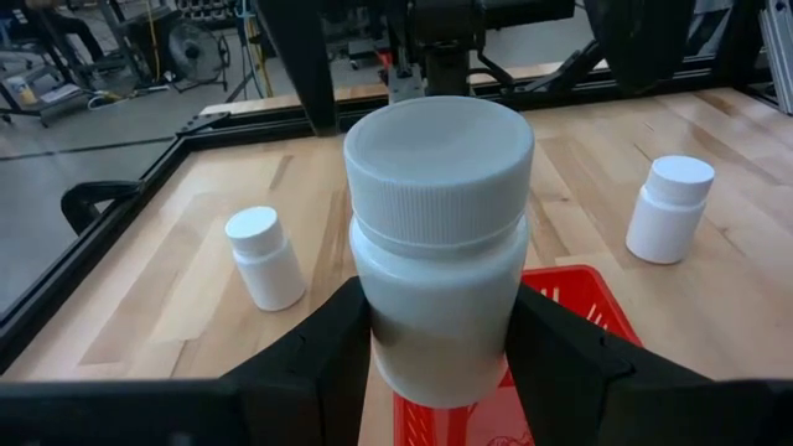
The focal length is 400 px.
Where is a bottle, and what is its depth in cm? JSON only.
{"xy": [439, 150], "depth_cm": 6.9}
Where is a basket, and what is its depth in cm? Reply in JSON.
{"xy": [486, 423], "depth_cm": 21.4}
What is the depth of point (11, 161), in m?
2.718
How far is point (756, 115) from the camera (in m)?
0.447
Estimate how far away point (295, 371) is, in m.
0.060
